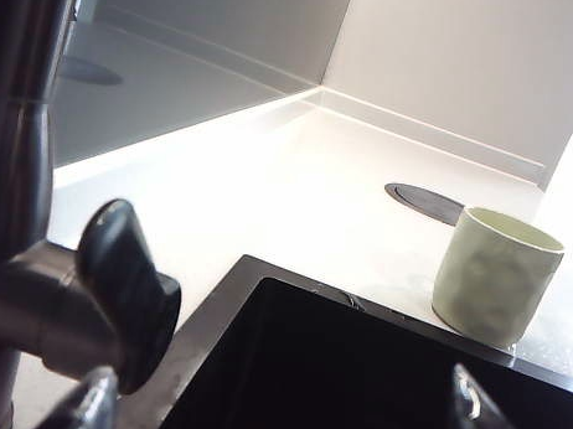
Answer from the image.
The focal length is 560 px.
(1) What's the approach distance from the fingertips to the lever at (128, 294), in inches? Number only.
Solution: 2.1
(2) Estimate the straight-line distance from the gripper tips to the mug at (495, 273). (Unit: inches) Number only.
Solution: 15.3
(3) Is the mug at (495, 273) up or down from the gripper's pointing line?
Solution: down
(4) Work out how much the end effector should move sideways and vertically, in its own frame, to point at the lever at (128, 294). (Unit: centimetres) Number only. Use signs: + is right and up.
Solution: (-4.8, -2.7)
